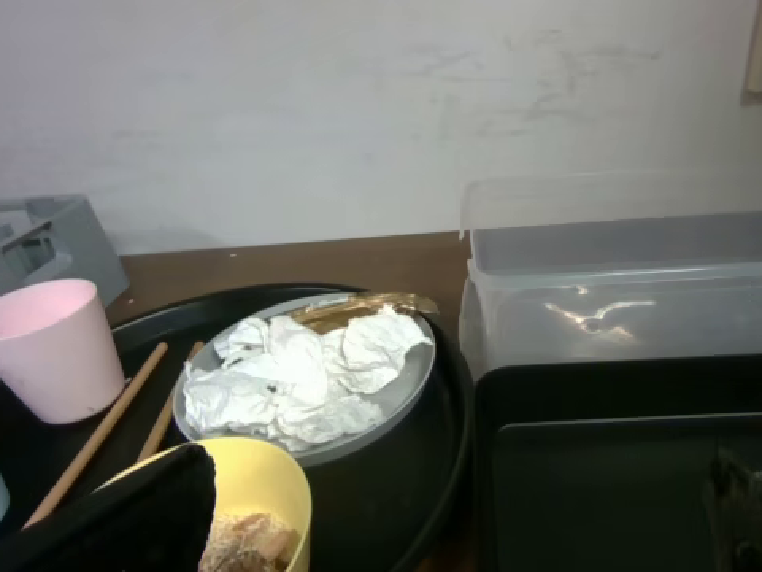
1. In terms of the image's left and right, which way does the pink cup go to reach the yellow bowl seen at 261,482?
Right
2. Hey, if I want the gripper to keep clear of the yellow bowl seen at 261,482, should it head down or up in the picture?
Up
